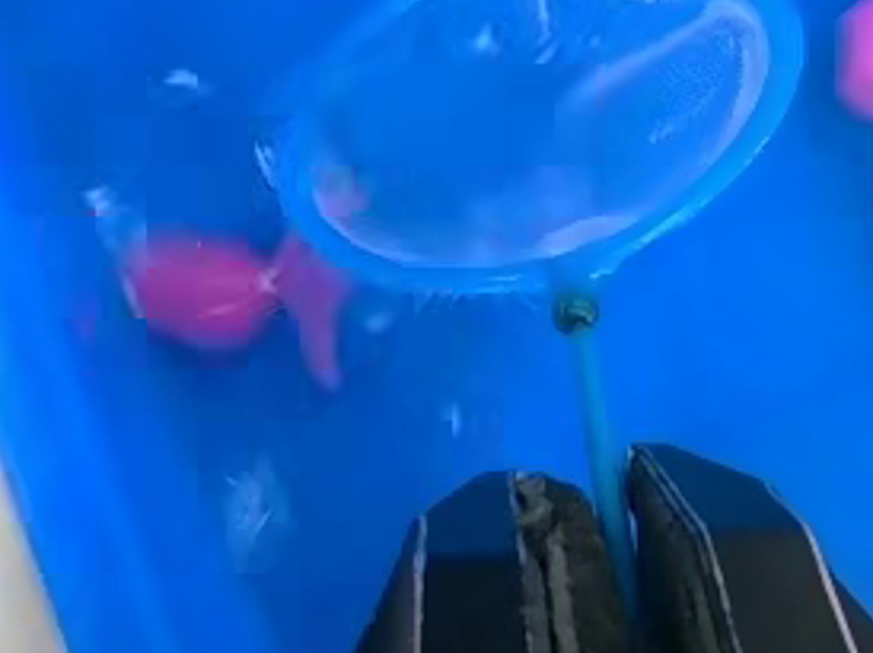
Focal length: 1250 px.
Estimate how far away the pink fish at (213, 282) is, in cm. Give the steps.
Physical span ≈ 3.5 cm
Edges: (126, 256), (340, 322)
Apparent span = √((340 - 126)² + (322 - 256)²) = 224 px
Distance = focal length × physical span / apparent span = 1250 × 3.5 / 224 = 19.5 cm
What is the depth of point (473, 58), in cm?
17.7
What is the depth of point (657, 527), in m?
0.079
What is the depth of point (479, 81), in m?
0.176
